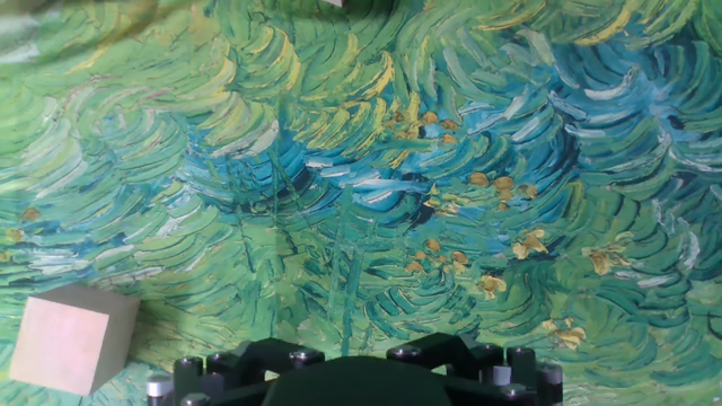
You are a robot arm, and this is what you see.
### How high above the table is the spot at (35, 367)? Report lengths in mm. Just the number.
60

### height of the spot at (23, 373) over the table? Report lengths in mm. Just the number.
61

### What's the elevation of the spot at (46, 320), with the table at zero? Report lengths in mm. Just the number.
58

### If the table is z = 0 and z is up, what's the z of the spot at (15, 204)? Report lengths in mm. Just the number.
0

